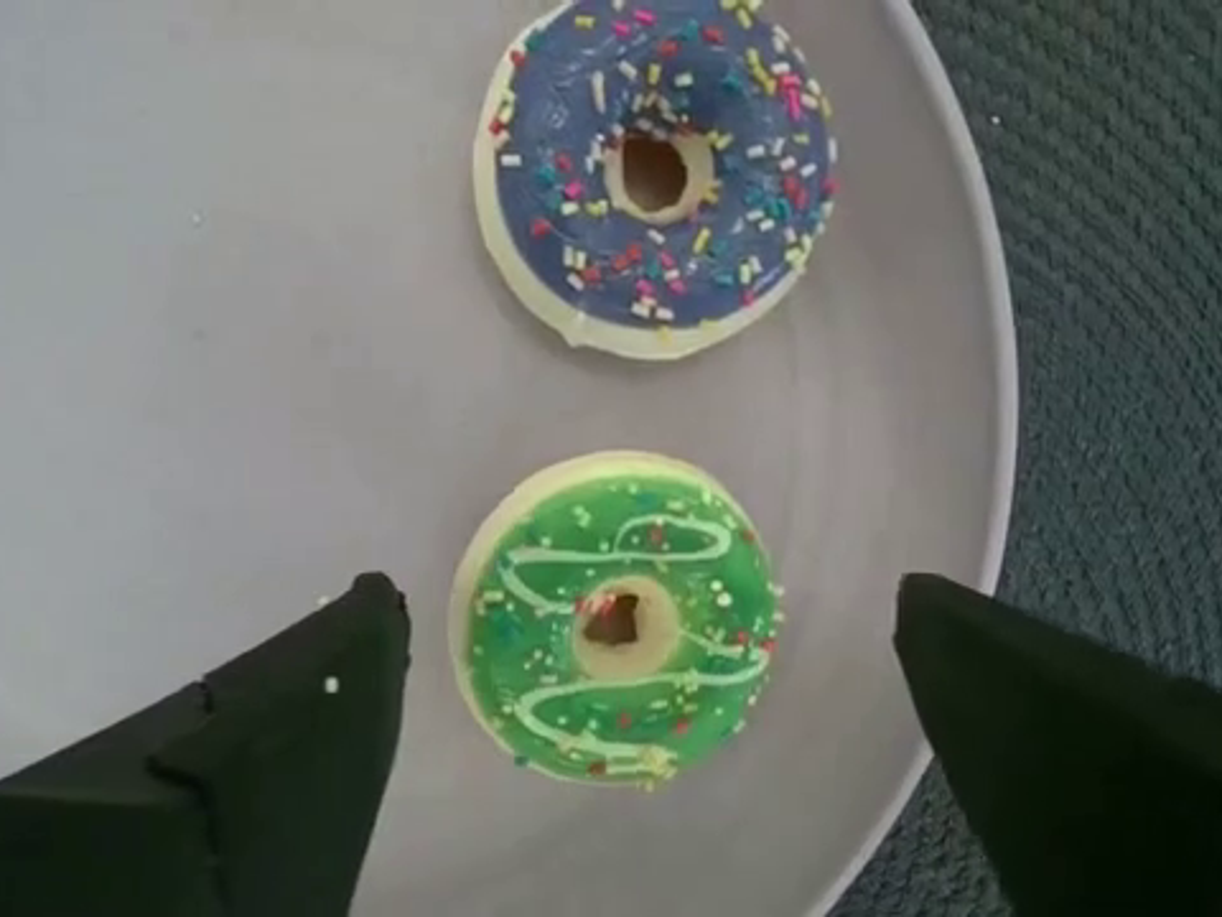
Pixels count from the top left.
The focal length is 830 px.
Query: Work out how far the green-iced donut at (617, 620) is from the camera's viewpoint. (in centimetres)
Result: Depth: 11.2 cm.
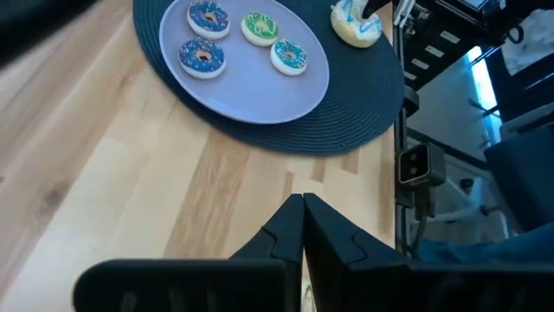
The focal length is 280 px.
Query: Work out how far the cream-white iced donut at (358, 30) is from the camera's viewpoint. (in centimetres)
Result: Depth: 41.1 cm.
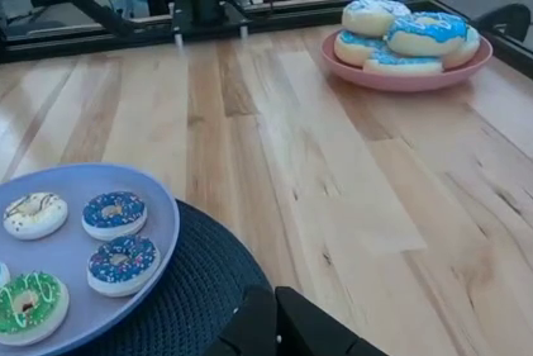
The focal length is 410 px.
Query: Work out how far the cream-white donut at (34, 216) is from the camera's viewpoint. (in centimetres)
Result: Depth: 31.9 cm.
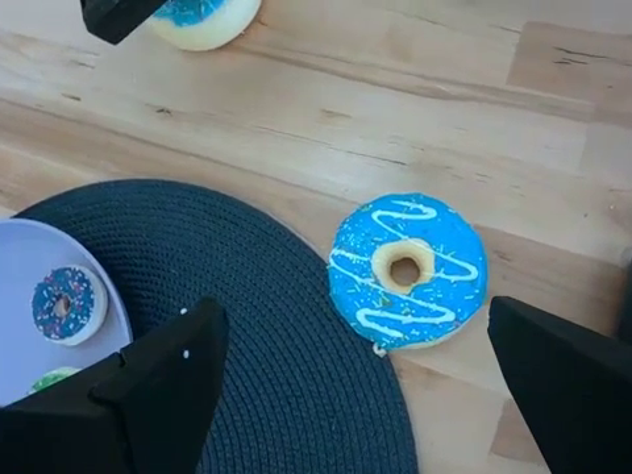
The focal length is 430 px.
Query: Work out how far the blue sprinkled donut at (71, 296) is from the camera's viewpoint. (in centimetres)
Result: Depth: 26.1 cm.
